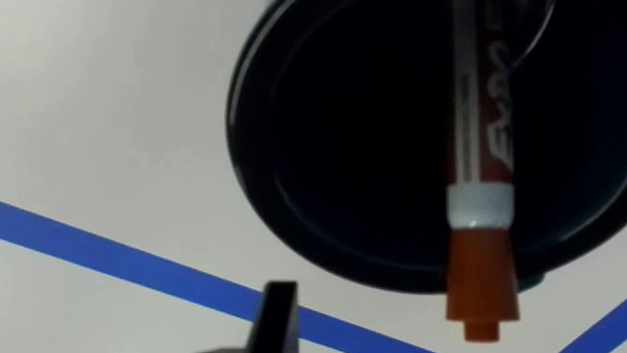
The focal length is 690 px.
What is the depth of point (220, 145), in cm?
27.4
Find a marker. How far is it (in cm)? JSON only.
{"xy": [480, 276], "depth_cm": 17.1}
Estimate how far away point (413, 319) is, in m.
0.349
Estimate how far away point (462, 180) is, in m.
0.175
